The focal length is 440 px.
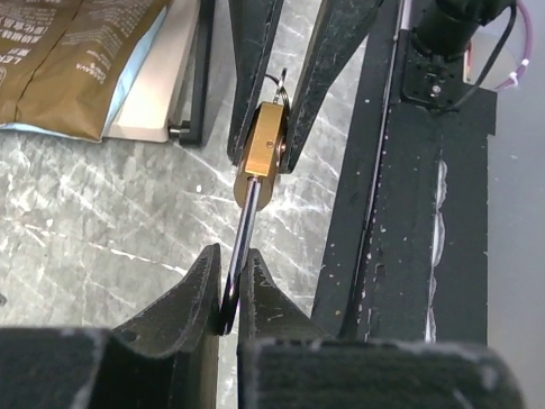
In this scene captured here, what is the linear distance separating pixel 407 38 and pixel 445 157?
17.3 cm

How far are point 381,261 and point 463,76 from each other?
0.27 m

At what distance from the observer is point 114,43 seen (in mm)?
421

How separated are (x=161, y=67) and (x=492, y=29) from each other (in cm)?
43.6

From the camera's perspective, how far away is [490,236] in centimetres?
44.6

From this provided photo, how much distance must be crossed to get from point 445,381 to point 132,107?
1.419 feet

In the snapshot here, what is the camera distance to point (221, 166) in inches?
17.62

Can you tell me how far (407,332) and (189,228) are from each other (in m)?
0.22

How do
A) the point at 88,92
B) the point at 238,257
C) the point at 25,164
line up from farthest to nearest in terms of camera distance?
the point at 25,164, the point at 88,92, the point at 238,257

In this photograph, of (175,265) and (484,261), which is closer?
(175,265)

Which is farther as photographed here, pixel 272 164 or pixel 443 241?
pixel 443 241

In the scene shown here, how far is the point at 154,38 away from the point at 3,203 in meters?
0.23

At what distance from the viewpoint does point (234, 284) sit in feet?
0.37

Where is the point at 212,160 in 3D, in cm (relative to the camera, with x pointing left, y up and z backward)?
(6.1, 4.5, -44.9)

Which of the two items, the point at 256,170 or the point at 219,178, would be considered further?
the point at 219,178

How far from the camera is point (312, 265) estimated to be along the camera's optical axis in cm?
41.4

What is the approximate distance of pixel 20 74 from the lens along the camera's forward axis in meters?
0.40

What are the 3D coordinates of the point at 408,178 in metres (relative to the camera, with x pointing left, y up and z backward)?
(-0.142, 0.028, -0.467)

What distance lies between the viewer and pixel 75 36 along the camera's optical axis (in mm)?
421

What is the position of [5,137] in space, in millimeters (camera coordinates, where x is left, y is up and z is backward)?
(271, 68, -431)

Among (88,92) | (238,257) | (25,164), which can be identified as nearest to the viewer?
(238,257)

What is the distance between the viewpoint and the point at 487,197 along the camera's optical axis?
0.47 meters

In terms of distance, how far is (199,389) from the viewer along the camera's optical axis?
65mm
